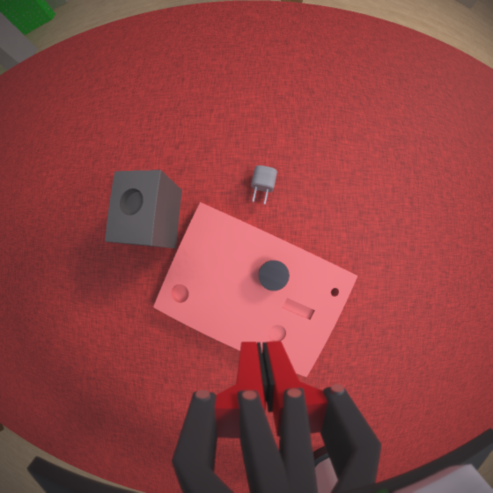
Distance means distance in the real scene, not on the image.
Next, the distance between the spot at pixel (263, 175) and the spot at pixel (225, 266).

about 10.4 centimetres

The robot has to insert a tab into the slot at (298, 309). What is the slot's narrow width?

about 1.2 centimetres

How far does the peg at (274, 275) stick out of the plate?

about 1.5 centimetres

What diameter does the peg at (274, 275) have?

about 3.1 centimetres

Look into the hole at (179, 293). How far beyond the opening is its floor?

about 0.9 centimetres

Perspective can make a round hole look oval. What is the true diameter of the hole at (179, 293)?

about 2.0 centimetres

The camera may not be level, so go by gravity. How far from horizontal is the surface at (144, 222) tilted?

about 0 degrees

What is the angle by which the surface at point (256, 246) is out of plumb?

about 90 degrees

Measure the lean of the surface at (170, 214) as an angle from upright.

about 0 degrees

